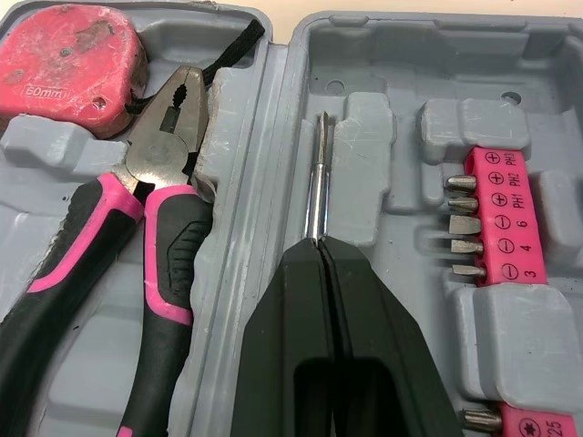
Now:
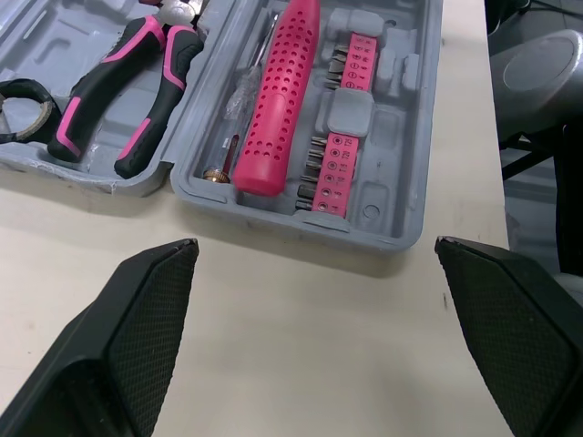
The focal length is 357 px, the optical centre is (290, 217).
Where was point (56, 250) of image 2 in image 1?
out of view
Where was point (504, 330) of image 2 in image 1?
on the gripper
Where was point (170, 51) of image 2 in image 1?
[154, 248]
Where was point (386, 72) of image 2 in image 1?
[572, 229]
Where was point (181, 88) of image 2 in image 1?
[185, 324]
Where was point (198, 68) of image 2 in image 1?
[210, 274]
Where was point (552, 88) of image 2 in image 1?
out of view
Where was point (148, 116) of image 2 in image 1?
[124, 423]
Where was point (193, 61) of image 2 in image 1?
[199, 259]
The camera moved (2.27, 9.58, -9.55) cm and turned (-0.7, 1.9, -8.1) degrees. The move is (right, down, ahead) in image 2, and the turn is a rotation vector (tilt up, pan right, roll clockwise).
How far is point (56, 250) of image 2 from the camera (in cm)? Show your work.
In image 1: out of view, so can't triangulate
Estimated depth ≈ 17.6 cm
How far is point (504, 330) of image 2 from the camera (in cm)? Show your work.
In image 1: it moves with the camera, so can't triangulate
Estimated depth ≈ 7.1 cm
